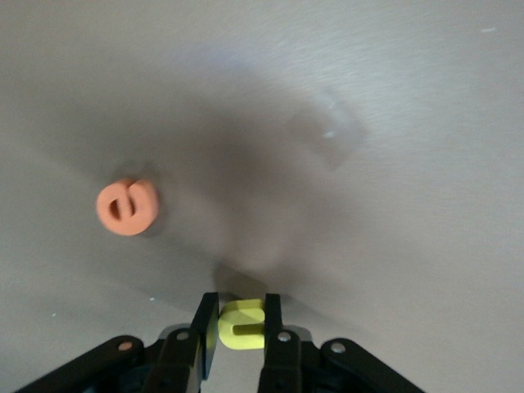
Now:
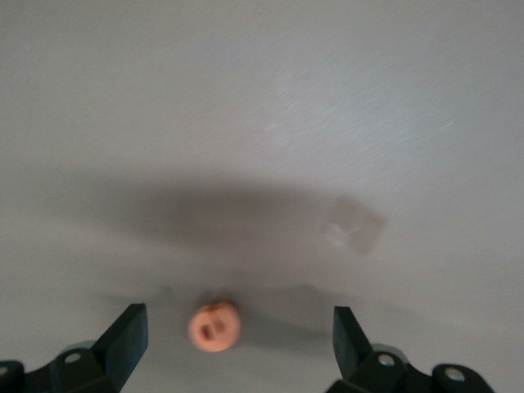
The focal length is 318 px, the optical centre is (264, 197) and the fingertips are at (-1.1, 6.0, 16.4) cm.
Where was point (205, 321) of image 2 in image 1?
[117, 197]
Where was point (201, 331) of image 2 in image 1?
[110, 206]
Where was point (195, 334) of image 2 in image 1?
[103, 209]
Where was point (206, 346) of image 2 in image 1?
[114, 227]
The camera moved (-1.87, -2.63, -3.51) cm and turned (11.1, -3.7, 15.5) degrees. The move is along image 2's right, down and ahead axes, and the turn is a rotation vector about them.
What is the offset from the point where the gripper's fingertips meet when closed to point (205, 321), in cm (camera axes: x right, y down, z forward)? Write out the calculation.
Match in image 1: (117, 197)
Lens distortion: small
Corrected for the turn = (117, 197) rotated by (-11.1, 3.7, -15.5) degrees = (151, 295)
Disparity in x = 151 - 205 = -54 px
Pixels from centre = 151 - 264 = -113 px
Depth = (focal length * move right - pixels from centre * move ahead) / disparity = (318 * (-1.87) - (-113) * (-3.51)) / (-54) = (-594.66 - 396.63) / (-54) = -991.29 / (-54) = 18.4 cm
Right of the camera = (x - centre x) * depth / focal length = (205 - 264) * 18.4 / 318 = -3.4 cm
Down from the camera = (y - centre y) * depth / focal length = (321 - 197) * 18.4 / 318 = 7.2 cm
Offset = (right, down, depth) - fingertips = (-3.4, 7.2, 18.4) - (-1.1, 6.0, 16.4) = (-2.3, 1.2, 2.0) cm
Between the fingers? no
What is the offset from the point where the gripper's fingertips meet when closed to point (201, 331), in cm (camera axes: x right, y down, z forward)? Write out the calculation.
Match in image 1: (110, 206)
Lens distortion: small
Corrected for the turn = (110, 206) rotated by (-11.1, 3.7, -15.5) degrees = (146, 306)
Disparity in x = 146 - 201 = -55 px
Pixels from centre = 146 - 264 = -118 px
Depth = (focal length * move right - pixels from centre * move ahead) / disparity = (318 * (-1.87) - (-118) * (-3.51)) / (-55) = (-594.66 - 414.18) / (-55) = -1008.84 / (-55) = 18.3 cm
Right of the camera = (x - centre x) * depth / focal length = (201 - 264) * 18.3 / 318 = -3.6 cm
Down from the camera = (y - centre y) * depth / focal length = (331 - 197) * 18.3 / 318 = 7.7 cm
Offset = (right, down, depth) - fingertips = (-3.6, 7.7, 18.3) - (-1.1, 6.0, 16.4) = (-2.5, 1.7, 1.9) cm
Between the fingers? no
